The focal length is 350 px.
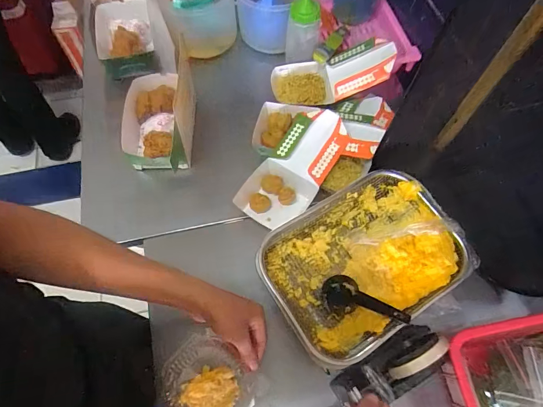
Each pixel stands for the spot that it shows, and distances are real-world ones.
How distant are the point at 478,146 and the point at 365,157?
20.5cm

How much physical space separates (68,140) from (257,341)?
1462mm

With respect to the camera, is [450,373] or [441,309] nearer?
[450,373]

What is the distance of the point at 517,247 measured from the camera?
629 millimetres

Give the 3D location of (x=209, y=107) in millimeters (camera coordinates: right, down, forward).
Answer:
(-150, -231, 840)

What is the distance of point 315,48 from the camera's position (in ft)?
2.39

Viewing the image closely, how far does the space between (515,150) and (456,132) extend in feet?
0.32

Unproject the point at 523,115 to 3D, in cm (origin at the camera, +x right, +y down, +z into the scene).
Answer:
(40.8, -14.3, 56.5)

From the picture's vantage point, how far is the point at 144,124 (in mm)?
676

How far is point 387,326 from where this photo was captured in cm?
48.7

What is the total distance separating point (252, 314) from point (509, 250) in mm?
491

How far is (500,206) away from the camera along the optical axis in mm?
657

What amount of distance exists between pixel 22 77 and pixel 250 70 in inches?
41.25

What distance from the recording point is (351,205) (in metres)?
0.60

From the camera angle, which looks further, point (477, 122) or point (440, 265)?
point (477, 122)

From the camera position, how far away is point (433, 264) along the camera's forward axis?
1.676 feet

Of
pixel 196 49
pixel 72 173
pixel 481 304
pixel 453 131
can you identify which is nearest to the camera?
pixel 481 304

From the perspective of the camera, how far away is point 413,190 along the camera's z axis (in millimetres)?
579

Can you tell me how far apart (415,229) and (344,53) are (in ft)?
1.28

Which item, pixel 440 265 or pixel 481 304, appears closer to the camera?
pixel 440 265

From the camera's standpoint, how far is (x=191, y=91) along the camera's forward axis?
68.5cm

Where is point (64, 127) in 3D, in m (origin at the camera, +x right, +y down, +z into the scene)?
(-0.895, -0.330, 1.510)

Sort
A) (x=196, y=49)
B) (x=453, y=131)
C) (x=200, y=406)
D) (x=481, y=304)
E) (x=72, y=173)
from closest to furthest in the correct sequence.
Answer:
(x=200, y=406) < (x=481, y=304) < (x=453, y=131) < (x=196, y=49) < (x=72, y=173)
